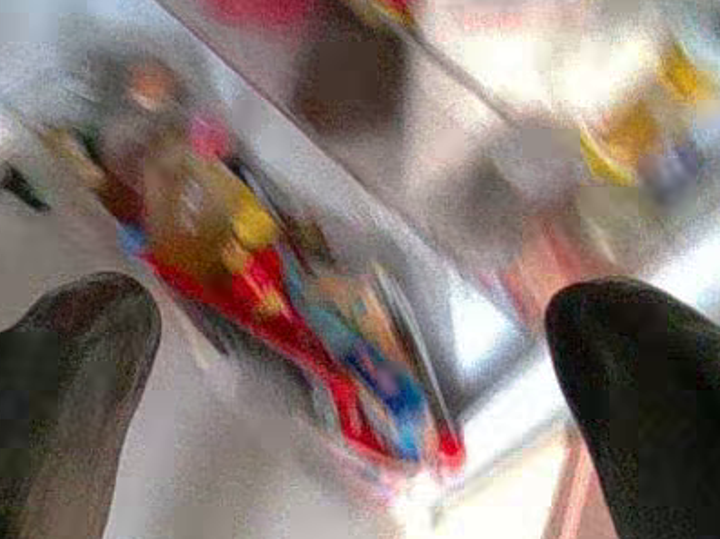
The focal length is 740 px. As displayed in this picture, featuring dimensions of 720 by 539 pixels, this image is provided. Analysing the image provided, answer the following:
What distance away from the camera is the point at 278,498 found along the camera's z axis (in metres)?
0.83

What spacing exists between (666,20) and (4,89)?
78.0 cm

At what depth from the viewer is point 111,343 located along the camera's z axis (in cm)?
8.4

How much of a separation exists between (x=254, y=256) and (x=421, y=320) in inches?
6.63

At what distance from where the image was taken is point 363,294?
2.222 feet

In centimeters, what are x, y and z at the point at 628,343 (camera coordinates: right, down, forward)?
(3.1, 0.9, 8.9)

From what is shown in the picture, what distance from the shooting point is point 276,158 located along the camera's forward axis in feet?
2.19

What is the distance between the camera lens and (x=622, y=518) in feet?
0.29

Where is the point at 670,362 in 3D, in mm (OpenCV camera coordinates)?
(33, 10, 81)

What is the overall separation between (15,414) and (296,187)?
617mm

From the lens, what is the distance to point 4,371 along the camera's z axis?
68mm

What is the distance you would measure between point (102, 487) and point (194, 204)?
651mm

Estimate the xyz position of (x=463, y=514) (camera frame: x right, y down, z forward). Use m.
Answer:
(0.122, 0.292, 0.904)

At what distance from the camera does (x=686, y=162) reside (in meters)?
0.42

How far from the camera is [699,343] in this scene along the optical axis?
79 mm

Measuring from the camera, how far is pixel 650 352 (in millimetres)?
85

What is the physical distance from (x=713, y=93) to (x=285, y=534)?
2.056ft
